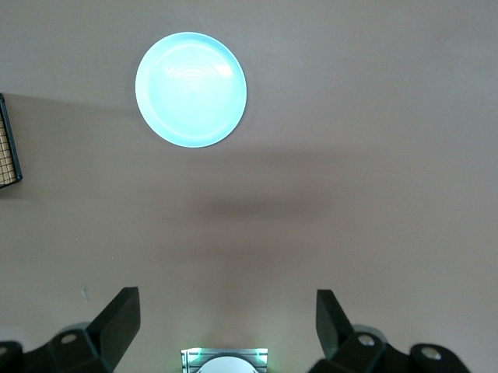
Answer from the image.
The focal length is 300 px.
how far the pale blue plate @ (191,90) from gripper fingers
No need to be exact.
43 centimetres.
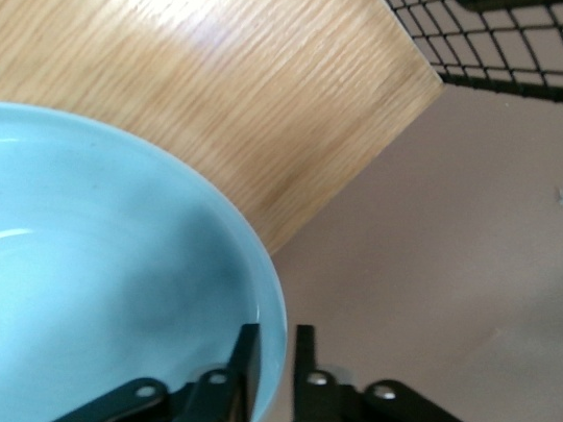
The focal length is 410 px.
how far the plate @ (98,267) from gripper fingers
No need to be exact.
8 centimetres.
